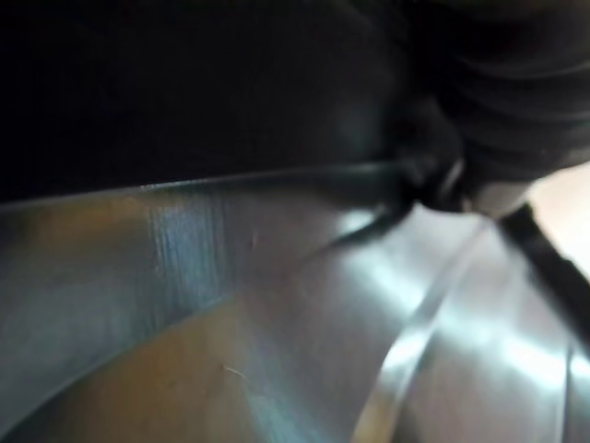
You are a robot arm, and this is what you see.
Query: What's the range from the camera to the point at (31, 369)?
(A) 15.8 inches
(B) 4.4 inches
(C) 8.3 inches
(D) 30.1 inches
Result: B
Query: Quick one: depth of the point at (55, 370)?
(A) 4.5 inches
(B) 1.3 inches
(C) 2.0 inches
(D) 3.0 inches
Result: A
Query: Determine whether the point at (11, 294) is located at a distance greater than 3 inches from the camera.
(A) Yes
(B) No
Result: A
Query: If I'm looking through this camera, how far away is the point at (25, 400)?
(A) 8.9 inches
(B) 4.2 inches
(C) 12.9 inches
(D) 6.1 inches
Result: B
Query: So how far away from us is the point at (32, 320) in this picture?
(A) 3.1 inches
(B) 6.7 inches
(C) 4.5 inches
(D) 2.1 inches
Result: C
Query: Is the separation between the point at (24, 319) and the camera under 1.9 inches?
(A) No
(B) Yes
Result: A
